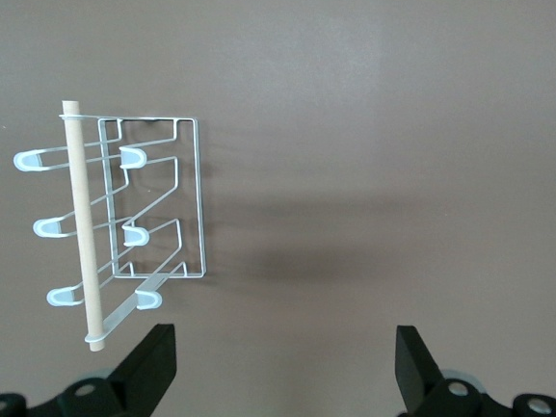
Input: If the camera wanted to lean toward the rack at column 172, row 180, which way would it lean, right or left?
Output: left
Input: After spinning the image a half circle, would the light wooden dowel lie left or right of centre?
Output: right
Input: With x increasing rightward, is the step dx from the image centre to the light wooden dowel positive?
Output: no
